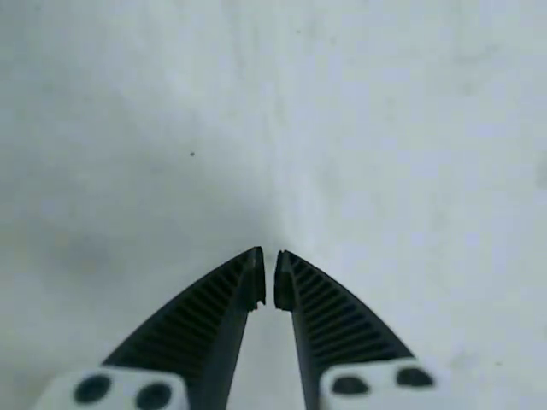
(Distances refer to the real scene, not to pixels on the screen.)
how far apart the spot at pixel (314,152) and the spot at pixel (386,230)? 3.7 centimeters
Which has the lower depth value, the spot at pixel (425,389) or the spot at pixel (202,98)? The closer one is the spot at pixel (425,389).
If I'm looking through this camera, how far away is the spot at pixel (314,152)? Depth: 12.2 centimeters.
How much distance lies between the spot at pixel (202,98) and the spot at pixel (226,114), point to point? approx 0.8 centimeters
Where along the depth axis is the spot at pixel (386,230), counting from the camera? 13.1 centimeters.
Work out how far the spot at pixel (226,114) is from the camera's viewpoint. I'd estimate 11.7 centimeters.
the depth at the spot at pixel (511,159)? I'd estimate 12.5 centimeters.
